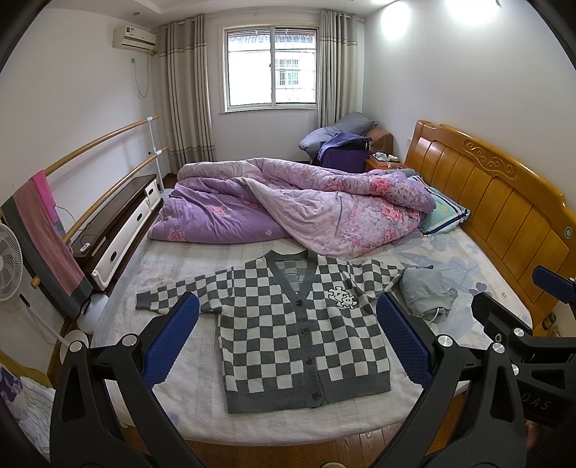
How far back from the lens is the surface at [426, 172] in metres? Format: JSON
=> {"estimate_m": 1.53}
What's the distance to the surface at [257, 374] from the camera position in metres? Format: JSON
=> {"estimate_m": 0.58}
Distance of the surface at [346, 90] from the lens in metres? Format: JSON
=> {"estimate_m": 2.72}
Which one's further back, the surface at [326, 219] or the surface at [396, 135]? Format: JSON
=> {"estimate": "surface at [396, 135]"}
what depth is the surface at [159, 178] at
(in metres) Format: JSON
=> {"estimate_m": 2.43}
